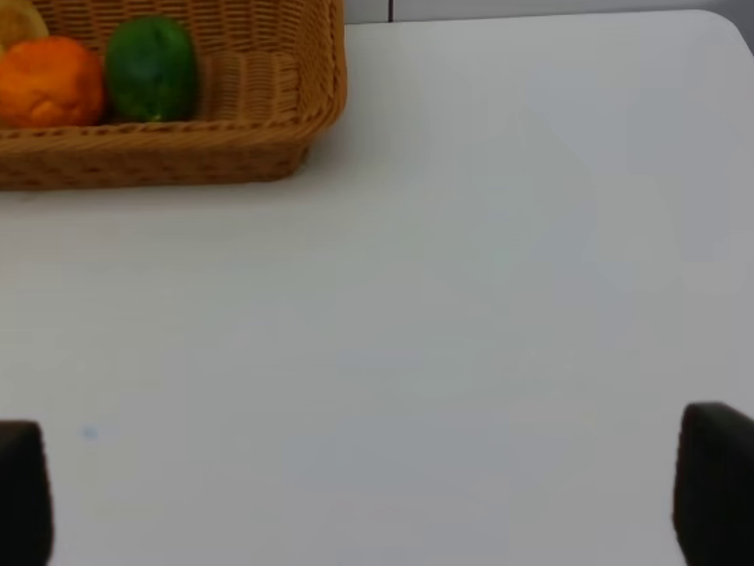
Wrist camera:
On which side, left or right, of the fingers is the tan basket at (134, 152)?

Going by the photo, left.

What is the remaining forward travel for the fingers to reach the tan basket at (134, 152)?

Close to 15.2 inches.

